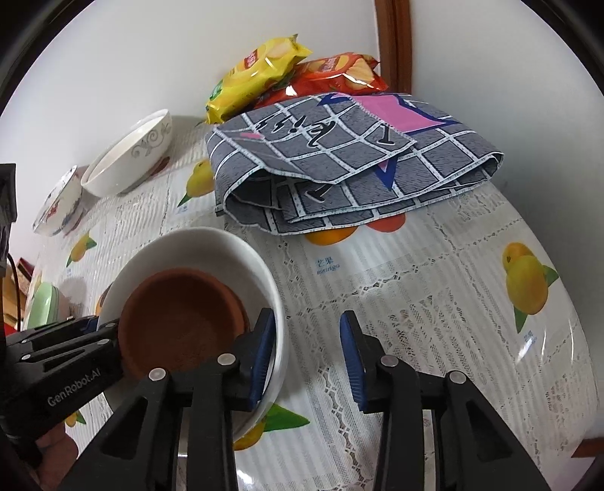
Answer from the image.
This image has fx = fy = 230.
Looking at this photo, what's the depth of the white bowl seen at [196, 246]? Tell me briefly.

The camera sees the white bowl seen at [196, 246] at a depth of 5.1in.

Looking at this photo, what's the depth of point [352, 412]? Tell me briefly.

The camera sees point [352, 412] at a depth of 4.4in.

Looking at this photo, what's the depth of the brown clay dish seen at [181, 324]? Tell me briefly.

The camera sees the brown clay dish seen at [181, 324] at a depth of 4.5in.

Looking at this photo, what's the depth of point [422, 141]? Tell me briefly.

The camera sees point [422, 141] at a depth of 7.0in.

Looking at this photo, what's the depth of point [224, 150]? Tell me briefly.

The camera sees point [224, 150] at a depth of 6.3in.

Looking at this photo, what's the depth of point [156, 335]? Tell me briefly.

The camera sees point [156, 335] at a depth of 4.2in.

